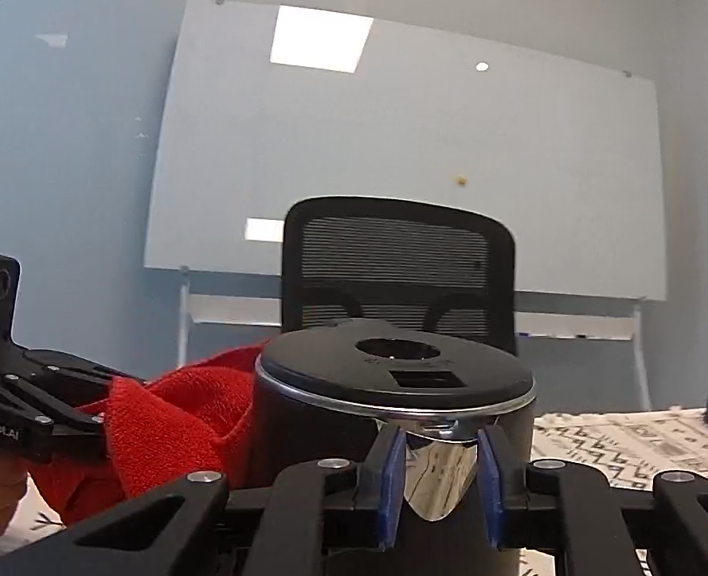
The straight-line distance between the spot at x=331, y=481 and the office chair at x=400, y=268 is 0.95 metres.
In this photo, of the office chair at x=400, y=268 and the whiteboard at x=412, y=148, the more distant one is the whiteboard.
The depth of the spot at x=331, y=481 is 0.10 metres.
